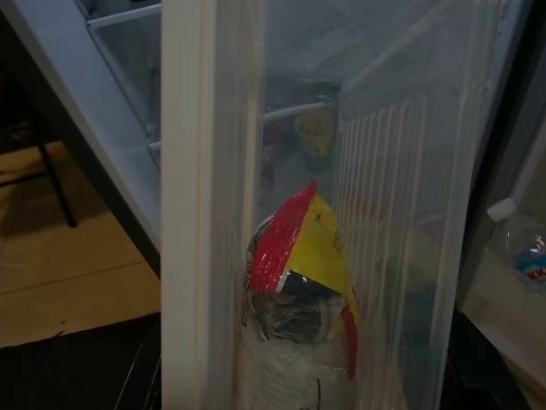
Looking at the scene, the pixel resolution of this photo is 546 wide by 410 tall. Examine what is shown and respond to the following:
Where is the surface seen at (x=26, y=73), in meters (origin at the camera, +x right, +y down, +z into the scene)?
(-0.205, -0.109, 0.318)

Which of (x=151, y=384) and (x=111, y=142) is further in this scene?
(x=111, y=142)

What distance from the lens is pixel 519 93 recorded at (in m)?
0.44

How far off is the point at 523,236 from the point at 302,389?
551 millimetres

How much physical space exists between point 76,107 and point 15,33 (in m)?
0.08

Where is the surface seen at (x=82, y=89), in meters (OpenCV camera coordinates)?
(-0.189, -0.114, 0.380)

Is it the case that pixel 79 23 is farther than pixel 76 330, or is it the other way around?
pixel 76 330

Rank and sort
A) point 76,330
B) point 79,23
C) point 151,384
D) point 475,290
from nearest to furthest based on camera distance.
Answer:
1. point 151,384
2. point 79,23
3. point 475,290
4. point 76,330

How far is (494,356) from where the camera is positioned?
2.74 inches

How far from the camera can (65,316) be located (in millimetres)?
1024

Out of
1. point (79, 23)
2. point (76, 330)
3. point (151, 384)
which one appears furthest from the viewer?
point (76, 330)

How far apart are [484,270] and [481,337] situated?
627 millimetres

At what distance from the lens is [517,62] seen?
0.43 m

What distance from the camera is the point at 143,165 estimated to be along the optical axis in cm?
54.5

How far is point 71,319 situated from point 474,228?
97.5 centimetres

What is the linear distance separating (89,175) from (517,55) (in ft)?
1.61

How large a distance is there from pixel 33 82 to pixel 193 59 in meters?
0.34

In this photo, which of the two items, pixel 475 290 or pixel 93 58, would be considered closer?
pixel 93 58

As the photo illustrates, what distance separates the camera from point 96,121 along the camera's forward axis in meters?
0.40

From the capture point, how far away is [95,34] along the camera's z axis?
458 millimetres

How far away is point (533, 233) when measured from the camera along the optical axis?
504 millimetres

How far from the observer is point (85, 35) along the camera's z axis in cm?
42.7

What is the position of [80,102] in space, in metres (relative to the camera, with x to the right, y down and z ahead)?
(-0.184, -0.098, 0.366)
